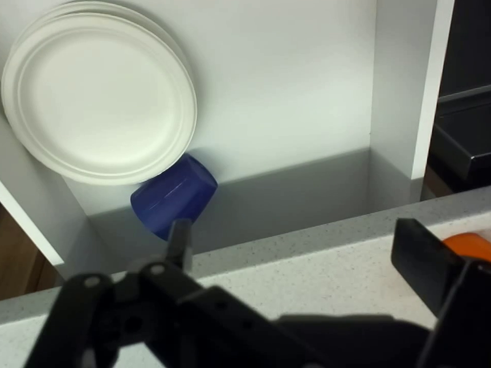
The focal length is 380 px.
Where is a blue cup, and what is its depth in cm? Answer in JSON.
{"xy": [174, 196], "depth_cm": 41.7}
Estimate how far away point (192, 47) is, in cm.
36.9
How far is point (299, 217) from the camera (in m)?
0.513
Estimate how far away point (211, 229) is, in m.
0.509
